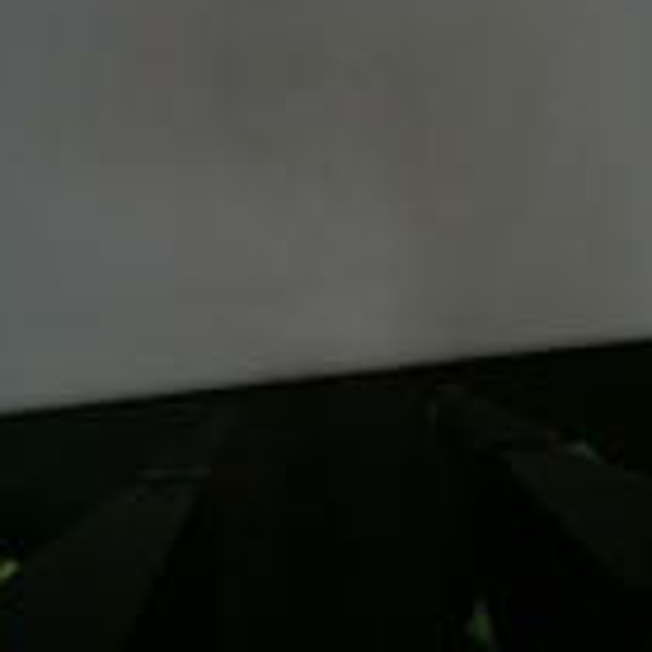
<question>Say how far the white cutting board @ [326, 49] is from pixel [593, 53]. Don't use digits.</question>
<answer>nine centimetres</answer>
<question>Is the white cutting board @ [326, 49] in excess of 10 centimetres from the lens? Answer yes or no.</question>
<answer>yes</answer>
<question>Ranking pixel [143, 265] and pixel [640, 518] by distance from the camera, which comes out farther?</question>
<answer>pixel [143, 265]</answer>
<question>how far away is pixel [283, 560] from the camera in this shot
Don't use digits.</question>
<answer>twenty-one centimetres</answer>
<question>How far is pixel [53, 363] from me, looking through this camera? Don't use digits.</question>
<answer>twenty-one centimetres</answer>
